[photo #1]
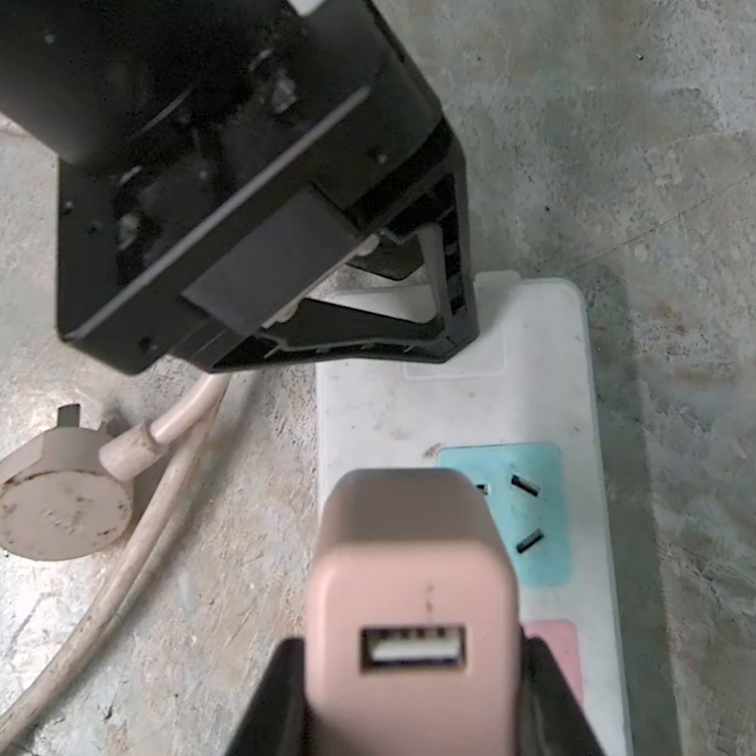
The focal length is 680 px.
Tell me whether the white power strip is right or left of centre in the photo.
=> right
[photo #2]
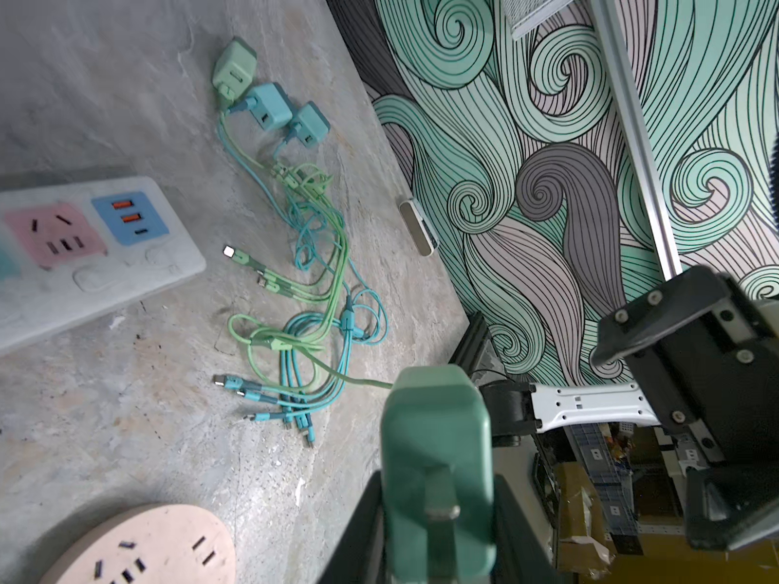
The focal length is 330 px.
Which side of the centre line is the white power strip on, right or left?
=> left
